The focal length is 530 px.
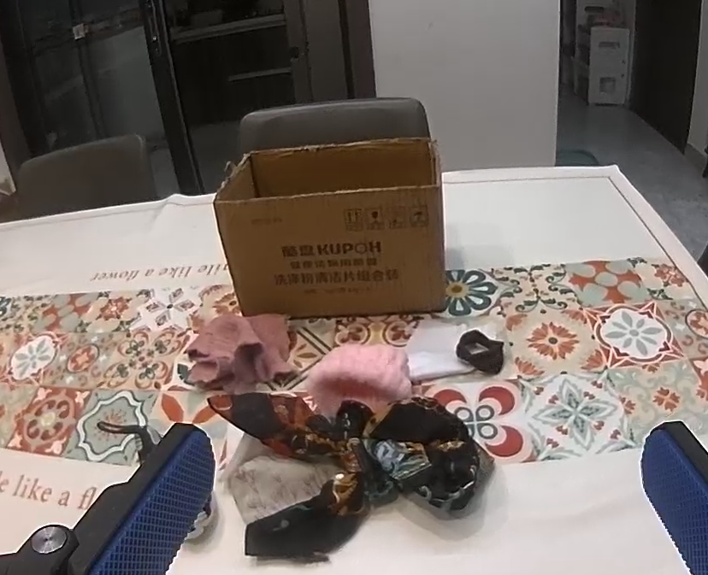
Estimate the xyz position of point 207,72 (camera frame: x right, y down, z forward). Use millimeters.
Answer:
(-1074, -1497, 3415)

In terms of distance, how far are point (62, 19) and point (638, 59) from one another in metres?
3.407

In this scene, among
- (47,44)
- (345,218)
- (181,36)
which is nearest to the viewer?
(345,218)

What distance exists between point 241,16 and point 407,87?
8.184 ft

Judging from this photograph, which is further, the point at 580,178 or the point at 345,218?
the point at 580,178

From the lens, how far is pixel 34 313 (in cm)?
68.1

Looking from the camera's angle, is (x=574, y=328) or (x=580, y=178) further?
(x=580, y=178)

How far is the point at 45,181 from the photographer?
0.988 metres

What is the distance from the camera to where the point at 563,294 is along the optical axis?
1.843 feet

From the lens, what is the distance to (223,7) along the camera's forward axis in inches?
135.25

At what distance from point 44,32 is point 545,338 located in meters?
2.064

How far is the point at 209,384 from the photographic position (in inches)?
20.44

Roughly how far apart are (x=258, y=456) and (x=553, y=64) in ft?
4.964

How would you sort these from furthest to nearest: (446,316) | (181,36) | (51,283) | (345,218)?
(181,36)
(51,283)
(446,316)
(345,218)

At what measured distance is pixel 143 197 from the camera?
0.982m

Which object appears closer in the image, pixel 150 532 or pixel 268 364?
pixel 150 532

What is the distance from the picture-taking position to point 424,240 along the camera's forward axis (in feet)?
1.677

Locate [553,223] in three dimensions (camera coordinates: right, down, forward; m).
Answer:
(0.276, -0.089, 0.691)

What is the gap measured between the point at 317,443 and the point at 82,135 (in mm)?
1967

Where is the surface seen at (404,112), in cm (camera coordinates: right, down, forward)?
(8.5, -31.4, 90.7)

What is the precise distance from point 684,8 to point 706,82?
20.30 inches

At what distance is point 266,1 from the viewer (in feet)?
11.085

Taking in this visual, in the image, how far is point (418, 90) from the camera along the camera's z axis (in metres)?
1.564
